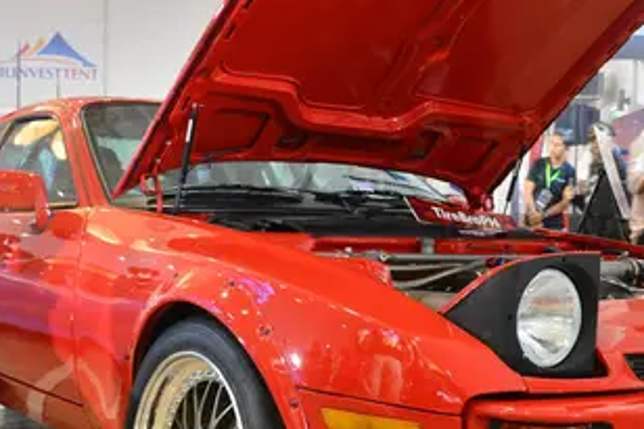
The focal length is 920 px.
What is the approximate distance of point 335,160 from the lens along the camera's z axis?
2.66 meters

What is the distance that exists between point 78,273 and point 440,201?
1.13m

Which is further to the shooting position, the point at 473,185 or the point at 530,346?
the point at 473,185

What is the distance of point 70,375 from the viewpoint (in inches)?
89.2

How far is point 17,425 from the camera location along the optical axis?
3533mm

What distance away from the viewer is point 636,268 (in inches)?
90.7

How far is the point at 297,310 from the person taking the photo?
60.9 inches

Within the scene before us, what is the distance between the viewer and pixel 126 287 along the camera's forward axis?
6.64 feet

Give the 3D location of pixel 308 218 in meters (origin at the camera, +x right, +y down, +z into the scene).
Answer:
(-0.03, 0.01, 2.32)

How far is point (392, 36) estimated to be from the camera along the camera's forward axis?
2343 mm

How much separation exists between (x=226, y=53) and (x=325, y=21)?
0.26 metres

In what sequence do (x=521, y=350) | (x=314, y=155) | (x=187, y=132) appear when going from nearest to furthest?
1. (x=521, y=350)
2. (x=187, y=132)
3. (x=314, y=155)

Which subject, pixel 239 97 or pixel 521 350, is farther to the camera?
pixel 239 97

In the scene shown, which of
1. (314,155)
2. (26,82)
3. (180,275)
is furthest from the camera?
(26,82)

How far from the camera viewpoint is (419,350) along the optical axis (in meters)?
1.39

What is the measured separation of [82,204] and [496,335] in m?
1.33

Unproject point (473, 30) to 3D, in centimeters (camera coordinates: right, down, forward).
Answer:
(40, -48, 240)

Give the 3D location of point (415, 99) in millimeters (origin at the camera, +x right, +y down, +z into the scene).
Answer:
(260, -317, 2553)

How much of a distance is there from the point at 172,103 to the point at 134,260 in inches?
14.5

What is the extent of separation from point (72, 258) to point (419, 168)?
1.11m

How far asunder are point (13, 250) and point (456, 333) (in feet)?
5.06

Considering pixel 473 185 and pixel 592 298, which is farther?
pixel 473 185

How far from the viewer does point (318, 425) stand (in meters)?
1.47
